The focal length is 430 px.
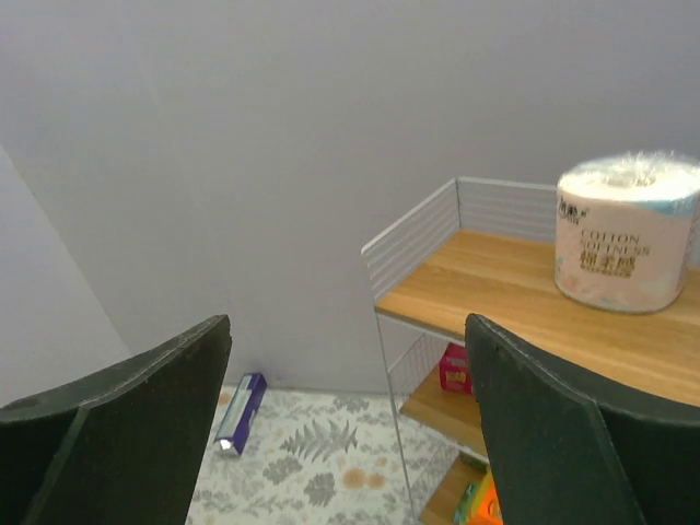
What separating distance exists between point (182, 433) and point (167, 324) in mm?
982

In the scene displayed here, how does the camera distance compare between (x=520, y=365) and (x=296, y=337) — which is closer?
(x=520, y=365)

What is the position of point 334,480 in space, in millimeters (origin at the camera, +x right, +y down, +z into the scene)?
(-29, 375, 752)

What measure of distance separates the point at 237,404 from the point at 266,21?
712 millimetres

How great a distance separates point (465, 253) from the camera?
1.682 feet

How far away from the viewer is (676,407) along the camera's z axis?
0.070 metres

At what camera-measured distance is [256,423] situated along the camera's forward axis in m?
0.900

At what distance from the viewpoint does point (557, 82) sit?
533 mm

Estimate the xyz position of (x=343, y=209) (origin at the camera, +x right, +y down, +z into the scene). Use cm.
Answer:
(-1.1, -9.6, 71.8)

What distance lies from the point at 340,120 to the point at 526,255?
0.335m

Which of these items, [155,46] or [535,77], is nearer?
[535,77]

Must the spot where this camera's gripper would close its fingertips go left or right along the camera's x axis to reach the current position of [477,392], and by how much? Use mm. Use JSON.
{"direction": "right", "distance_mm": 41}

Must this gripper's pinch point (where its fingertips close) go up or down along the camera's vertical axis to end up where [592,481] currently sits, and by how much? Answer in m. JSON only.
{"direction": "down", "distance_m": 0.016}

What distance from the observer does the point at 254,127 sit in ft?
2.252

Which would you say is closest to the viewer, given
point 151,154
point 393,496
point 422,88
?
point 422,88

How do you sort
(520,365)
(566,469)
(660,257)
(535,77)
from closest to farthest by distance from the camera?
(566,469) < (520,365) < (660,257) < (535,77)

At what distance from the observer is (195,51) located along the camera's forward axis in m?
0.648

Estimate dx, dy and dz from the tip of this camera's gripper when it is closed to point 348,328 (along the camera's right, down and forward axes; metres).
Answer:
(-0.003, 0.102, 0.702)

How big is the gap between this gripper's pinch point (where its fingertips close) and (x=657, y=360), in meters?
0.299

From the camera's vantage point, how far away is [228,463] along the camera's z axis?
0.831 m

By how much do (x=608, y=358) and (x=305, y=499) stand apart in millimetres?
586

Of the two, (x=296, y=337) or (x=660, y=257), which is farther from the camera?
(x=296, y=337)

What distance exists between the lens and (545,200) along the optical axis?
0.552m

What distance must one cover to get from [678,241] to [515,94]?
30.3cm

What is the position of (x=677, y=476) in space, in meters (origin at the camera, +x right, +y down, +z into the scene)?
(0.042, 0.027, 0.054)

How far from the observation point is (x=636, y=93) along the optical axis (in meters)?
0.514

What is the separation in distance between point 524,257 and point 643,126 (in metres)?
0.242
